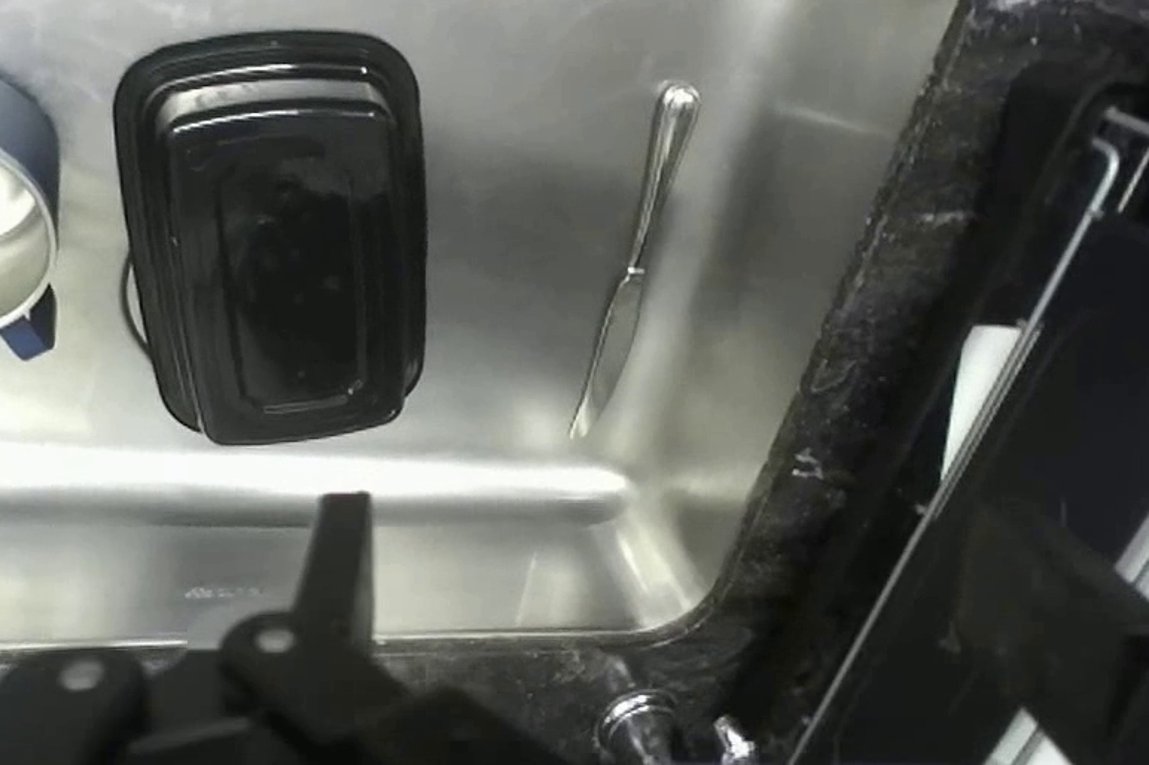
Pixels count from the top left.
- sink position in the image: <518, 234>
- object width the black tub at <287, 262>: 14.9 cm.
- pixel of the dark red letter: Not in frame.
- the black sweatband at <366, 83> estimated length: Not in view.
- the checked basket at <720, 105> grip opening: Not in view.
